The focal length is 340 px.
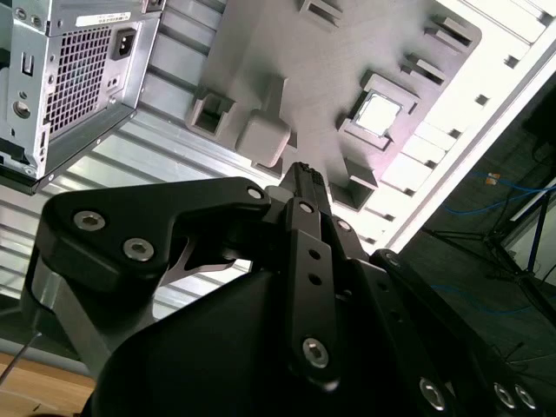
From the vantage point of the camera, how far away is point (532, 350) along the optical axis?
5.990 ft

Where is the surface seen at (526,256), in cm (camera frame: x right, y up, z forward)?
(95.8, -19.2, 130.5)

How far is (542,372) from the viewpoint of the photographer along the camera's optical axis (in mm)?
1928

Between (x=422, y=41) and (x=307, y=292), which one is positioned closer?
(x=307, y=292)

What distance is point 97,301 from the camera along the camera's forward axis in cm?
7.2

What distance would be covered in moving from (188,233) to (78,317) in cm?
3.6

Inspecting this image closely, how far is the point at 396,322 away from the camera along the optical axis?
0.267 ft

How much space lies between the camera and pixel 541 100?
3.772 ft

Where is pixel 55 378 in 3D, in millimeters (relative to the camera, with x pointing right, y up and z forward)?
(-541, -418, 827)

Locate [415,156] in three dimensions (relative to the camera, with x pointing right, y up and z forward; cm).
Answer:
(15.3, 5.5, 37.8)

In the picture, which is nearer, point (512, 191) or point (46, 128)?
point (46, 128)

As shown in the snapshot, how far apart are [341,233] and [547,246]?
156.8 centimetres

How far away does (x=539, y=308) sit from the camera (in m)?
1.046

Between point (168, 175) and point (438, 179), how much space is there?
310 mm

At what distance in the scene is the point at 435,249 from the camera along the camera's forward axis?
1477 millimetres

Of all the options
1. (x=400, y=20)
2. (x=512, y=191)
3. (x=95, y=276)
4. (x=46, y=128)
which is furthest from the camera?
(x=512, y=191)

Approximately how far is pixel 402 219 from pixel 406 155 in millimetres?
85

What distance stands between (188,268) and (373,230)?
0.352 m

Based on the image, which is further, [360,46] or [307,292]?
[360,46]

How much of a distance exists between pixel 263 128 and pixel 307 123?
0.493ft

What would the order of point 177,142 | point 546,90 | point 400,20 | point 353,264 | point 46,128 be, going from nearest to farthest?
point 353,264 → point 46,128 → point 400,20 → point 177,142 → point 546,90

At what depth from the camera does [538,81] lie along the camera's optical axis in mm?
330

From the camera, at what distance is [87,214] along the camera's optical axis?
7.6 centimetres
